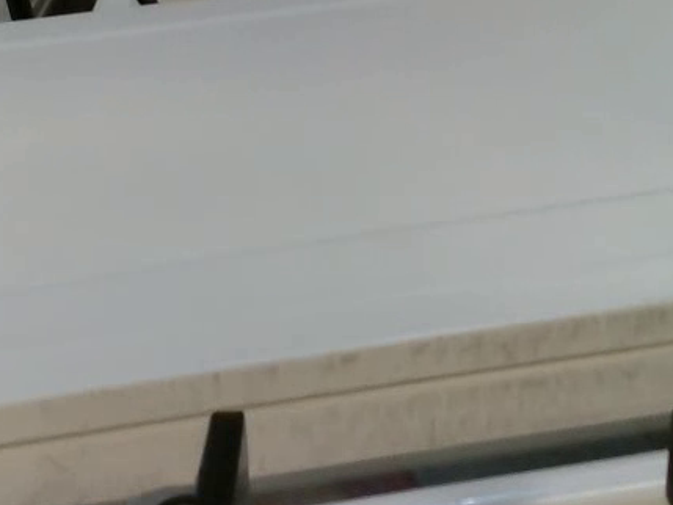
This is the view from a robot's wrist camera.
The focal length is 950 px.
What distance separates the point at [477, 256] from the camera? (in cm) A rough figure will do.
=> 31
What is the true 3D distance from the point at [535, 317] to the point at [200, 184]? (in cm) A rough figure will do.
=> 14
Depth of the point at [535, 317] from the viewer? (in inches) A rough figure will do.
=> 11
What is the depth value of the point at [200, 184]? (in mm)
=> 358
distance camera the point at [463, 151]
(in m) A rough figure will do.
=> 0.37
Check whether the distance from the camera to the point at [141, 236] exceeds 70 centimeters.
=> No
